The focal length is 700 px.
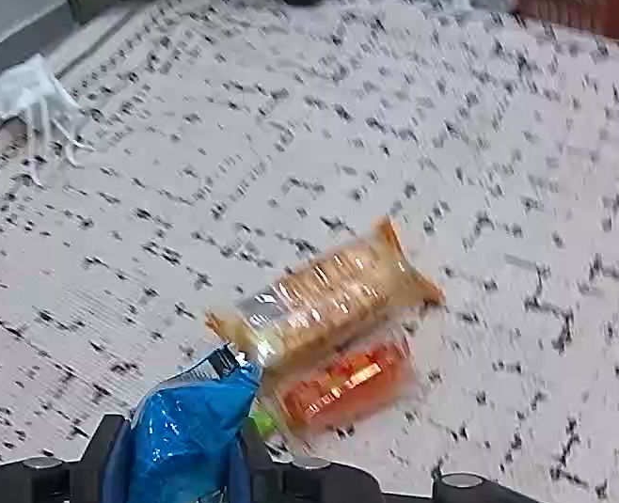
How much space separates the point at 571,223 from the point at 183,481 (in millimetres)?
273

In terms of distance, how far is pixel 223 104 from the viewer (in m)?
0.44

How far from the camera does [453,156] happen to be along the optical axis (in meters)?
0.39

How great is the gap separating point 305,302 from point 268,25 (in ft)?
0.89

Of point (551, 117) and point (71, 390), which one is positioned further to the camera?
point (551, 117)

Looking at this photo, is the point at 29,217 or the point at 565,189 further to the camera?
the point at 29,217

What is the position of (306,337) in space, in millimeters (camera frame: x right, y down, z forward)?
(-1, 36, 292)

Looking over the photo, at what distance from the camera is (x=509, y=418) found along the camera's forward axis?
27.4cm

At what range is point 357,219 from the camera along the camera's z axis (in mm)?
360

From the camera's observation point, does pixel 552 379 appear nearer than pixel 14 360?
Yes

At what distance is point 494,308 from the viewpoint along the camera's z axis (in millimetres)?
316

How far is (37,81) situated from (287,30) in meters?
0.18

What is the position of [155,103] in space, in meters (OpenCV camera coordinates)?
(-0.102, -0.100, 0.459)

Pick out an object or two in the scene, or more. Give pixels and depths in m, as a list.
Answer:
- blue packet (179, 480): 0.125 m

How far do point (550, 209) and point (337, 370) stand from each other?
152 mm

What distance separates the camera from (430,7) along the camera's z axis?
1.535 ft

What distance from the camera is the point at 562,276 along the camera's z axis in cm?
32.1

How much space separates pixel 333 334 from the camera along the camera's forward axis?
29.7 cm
